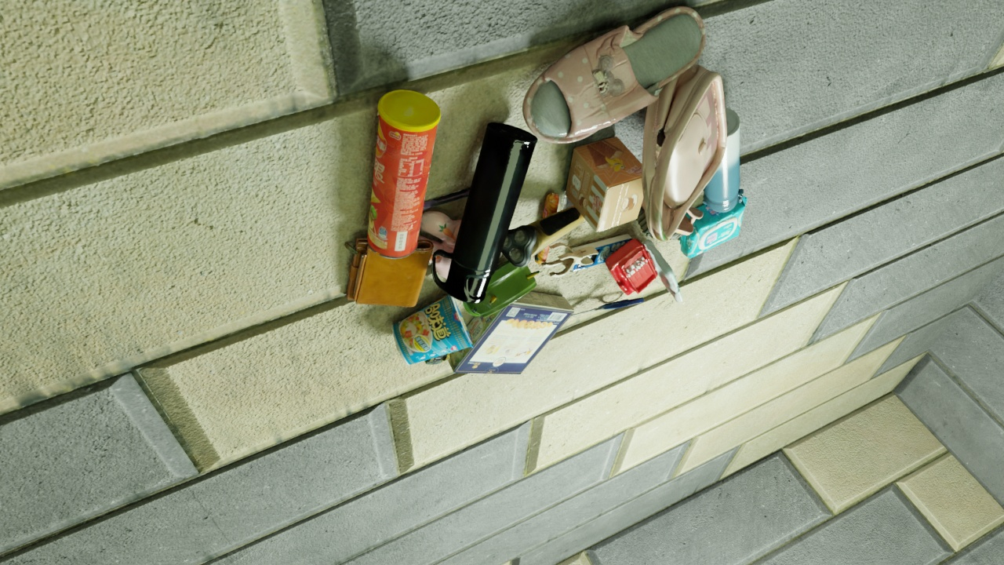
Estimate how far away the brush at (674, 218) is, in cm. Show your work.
Edge pixels: (631, 229), (702, 212)
True span across the view ≈ 12.8 cm
Span in pixels = √((702 − 631)² + (229 − 212)²) = 73 px
Focal length ≈ 720 px
Distance = focal length × true span / span in pixels = 720 × 12.8 / 73 = 126.2 cm
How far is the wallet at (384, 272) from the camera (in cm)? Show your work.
Edge pixels: (349, 271), (428, 271)
True span across the view ≈ 11.1 cm
Span in pixels = 428 − 349 = 79 px
Distance = focal length × true span / span in pixels = 720 × 11.1 / 79 = 101.2 cm
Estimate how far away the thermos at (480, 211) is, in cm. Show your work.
Edge pixels: (514, 126), (457, 299)
True span across the view ≈ 24.5 cm
Span in pixels = √((514 − 457)² + (299 − 126)²) = 182 px
Distance = focal length × true span / span in pixels = 720 × 24.5 / 182 = 96.9 cm
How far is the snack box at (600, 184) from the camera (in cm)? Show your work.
Edge pixels: (604, 138), (603, 231)
True span across the view ≈ 13.8 cm
Span in pixels = √((604 − 603)² + (231 − 138)²) = 93 px
Distance = focal length × true span / span in pixels = 720 × 13.8 / 93 = 106.8 cm
